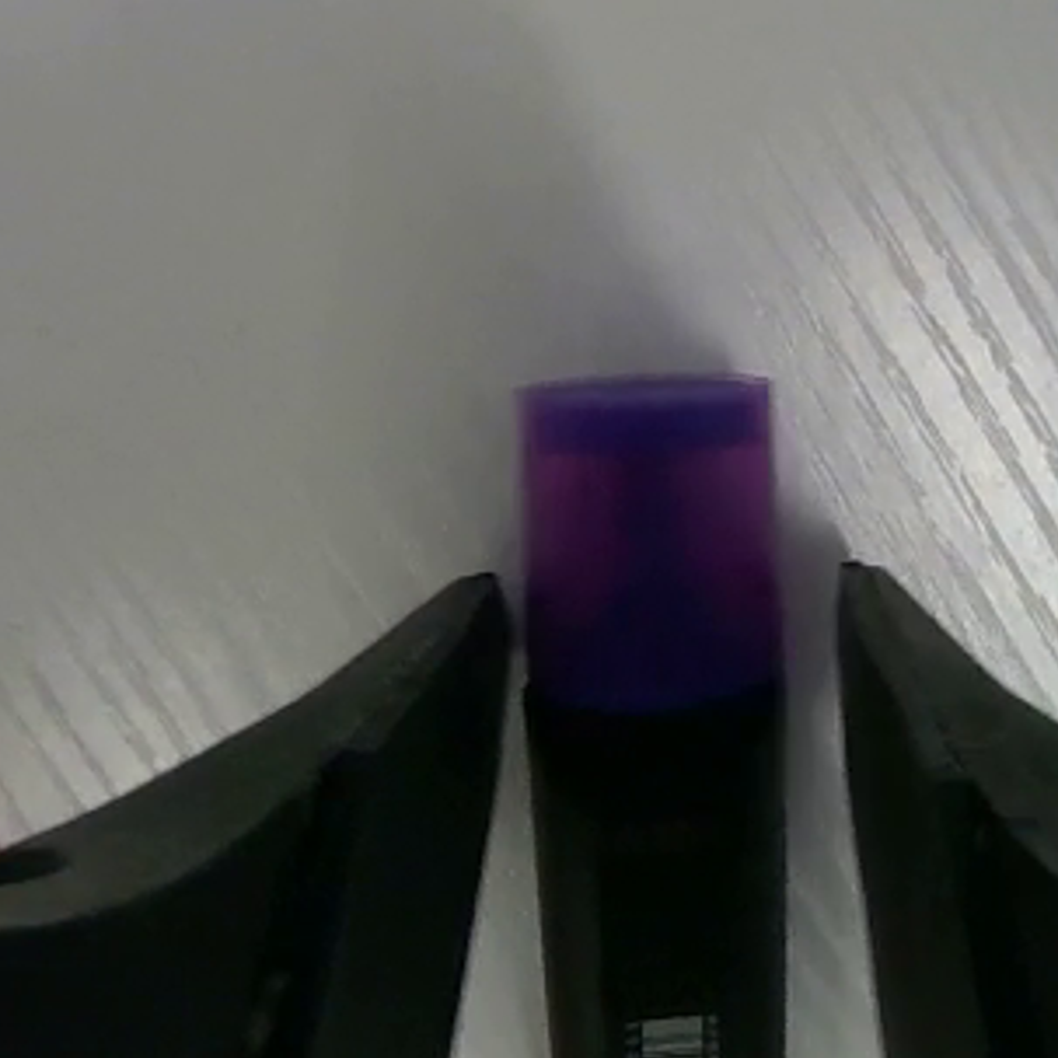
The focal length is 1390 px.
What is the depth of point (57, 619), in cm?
14.7
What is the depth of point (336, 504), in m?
0.15
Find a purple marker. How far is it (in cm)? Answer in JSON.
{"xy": [644, 567], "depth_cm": 13.0}
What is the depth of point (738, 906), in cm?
13.6
